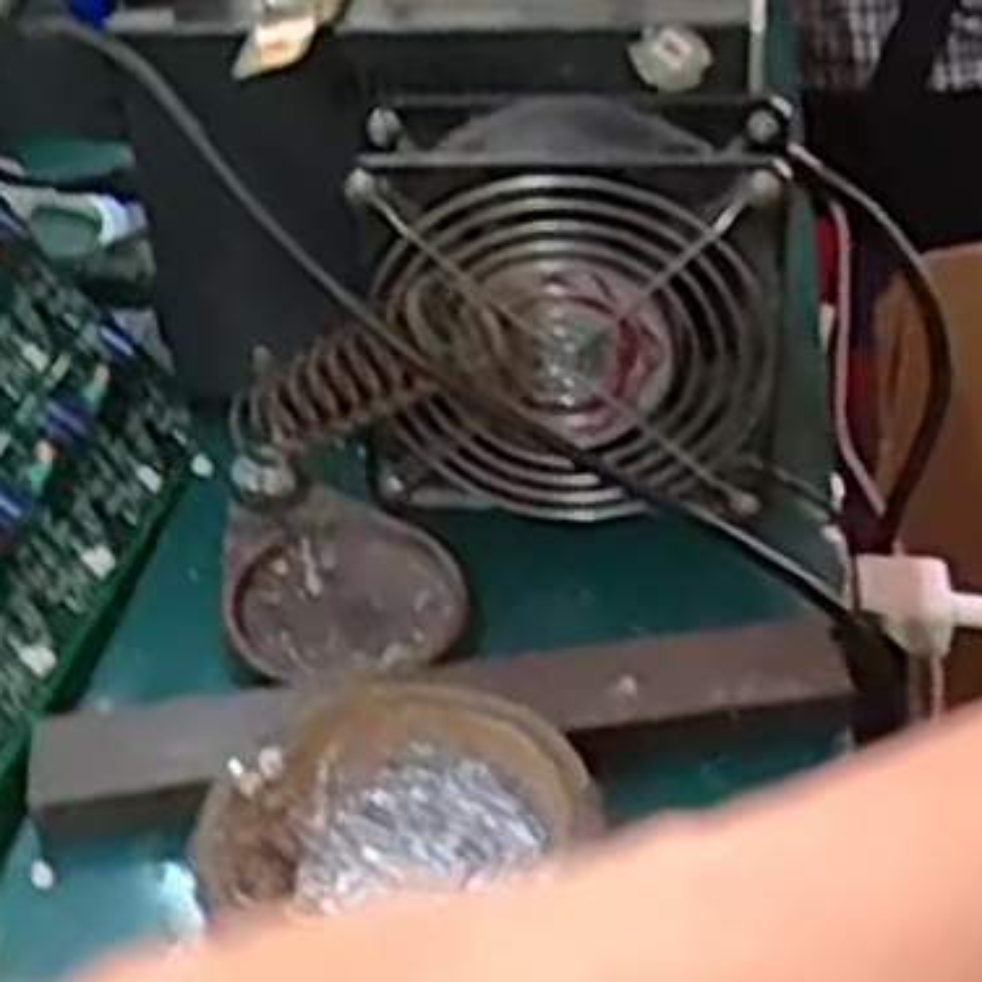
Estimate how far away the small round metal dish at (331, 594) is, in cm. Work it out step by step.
Opposite edges: (220, 585), (468, 587)
Actual span: about 7.0 cm
Span in the image = sqrt((468 - 220)^2 + (587 - 585)^2) = 248 px
Focal length: about 1800 px
Distance = focal length * actual span / span in the image = 1800 * 7.0 / 248 = 50.8 cm
